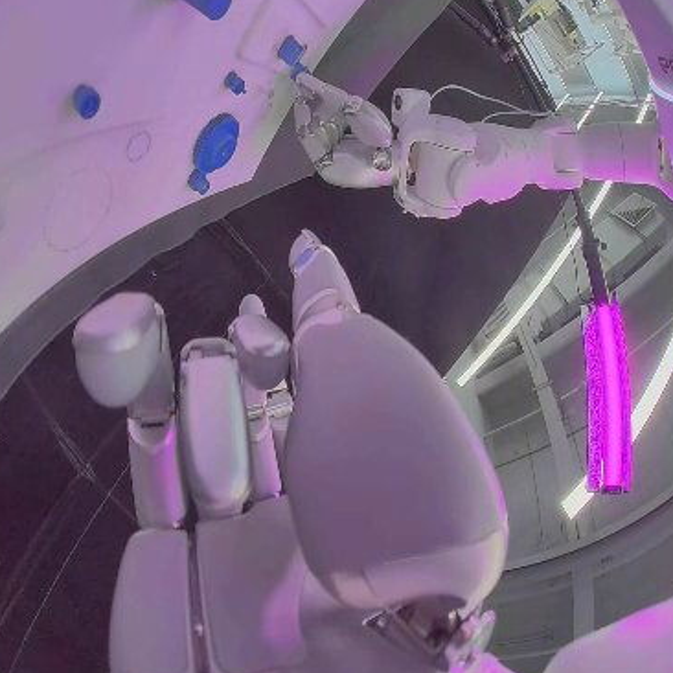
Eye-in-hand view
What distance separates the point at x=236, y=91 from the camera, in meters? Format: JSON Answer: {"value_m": 0.176}
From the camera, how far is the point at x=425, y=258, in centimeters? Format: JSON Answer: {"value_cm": 113.9}
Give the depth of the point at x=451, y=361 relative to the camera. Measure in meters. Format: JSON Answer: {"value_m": 1.302}
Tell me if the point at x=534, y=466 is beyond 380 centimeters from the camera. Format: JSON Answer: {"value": false}
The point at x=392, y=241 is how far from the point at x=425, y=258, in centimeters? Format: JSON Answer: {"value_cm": 18.0}
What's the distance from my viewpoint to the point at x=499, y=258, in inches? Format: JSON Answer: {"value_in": 44.3}
